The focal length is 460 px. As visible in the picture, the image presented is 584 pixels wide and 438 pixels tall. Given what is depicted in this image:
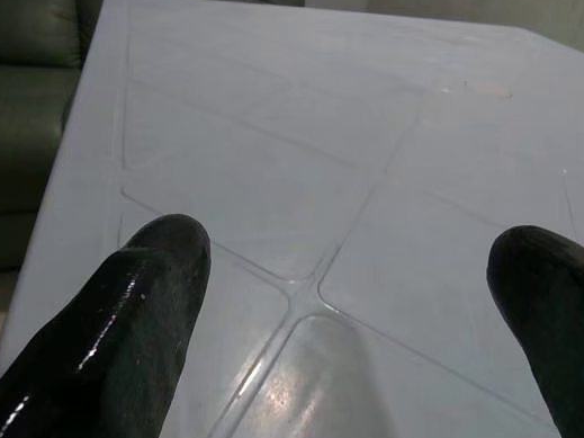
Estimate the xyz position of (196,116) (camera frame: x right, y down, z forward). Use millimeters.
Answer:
(-66, -72, 322)

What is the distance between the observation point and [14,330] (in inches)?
6.15

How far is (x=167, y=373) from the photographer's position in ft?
0.26

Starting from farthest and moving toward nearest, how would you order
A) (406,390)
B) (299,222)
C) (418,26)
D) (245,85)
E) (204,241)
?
1. (418,26)
2. (245,85)
3. (299,222)
4. (406,390)
5. (204,241)

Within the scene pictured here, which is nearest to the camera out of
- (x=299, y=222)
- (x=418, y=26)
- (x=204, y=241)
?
(x=204, y=241)

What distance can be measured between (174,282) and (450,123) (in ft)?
1.10

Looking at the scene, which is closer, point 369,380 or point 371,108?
point 369,380

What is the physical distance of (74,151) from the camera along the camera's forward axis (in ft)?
0.86

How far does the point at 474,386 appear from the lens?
15.1 centimetres

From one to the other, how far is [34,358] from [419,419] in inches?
4.53

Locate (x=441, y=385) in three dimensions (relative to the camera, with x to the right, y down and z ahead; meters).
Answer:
(0.050, 0.055, 0.151)

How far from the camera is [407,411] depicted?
0.466ft

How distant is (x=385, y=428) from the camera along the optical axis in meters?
0.14

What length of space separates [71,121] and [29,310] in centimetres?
16.9

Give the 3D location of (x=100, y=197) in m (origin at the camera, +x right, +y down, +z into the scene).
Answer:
(-0.091, -0.010, 0.224)

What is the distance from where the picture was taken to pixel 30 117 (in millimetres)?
940

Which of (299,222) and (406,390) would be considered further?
(299,222)

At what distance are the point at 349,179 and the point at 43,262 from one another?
0.16m

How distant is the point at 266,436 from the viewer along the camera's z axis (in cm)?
13.2

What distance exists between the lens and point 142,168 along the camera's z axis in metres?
0.25

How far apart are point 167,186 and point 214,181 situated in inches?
0.96

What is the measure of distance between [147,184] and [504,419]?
189mm

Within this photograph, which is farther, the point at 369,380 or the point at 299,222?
the point at 299,222
